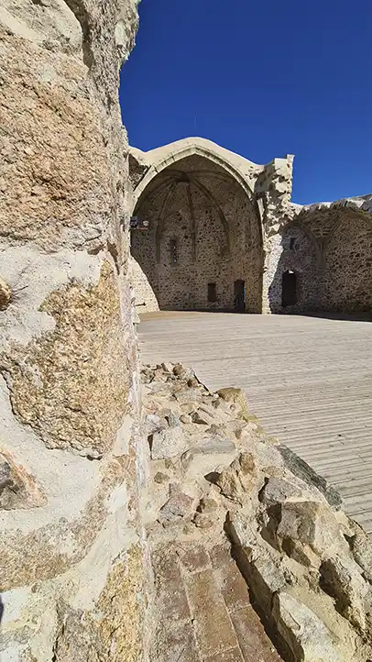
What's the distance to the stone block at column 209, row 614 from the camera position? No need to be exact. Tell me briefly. Estimated at 94 cm.
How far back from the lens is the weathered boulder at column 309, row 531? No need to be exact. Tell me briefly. The camera is 110 cm from the weathered boulder at column 309, row 531.
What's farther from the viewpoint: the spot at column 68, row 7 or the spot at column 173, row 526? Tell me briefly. That's the spot at column 173, row 526.
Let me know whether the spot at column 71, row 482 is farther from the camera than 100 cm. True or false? False
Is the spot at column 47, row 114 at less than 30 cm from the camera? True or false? False
